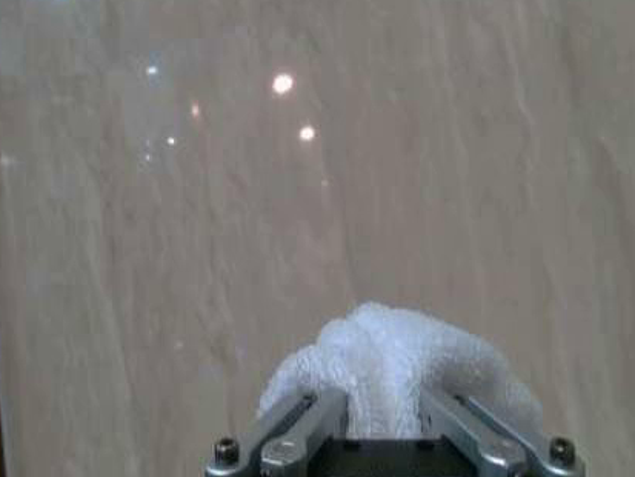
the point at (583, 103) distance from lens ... 29.5 centimetres
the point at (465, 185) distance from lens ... 30.0 centimetres
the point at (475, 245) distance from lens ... 29.7 centimetres
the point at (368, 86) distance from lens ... 31.2 centimetres
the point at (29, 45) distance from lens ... 34.1 centimetres
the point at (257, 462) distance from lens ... 13.1 centimetres
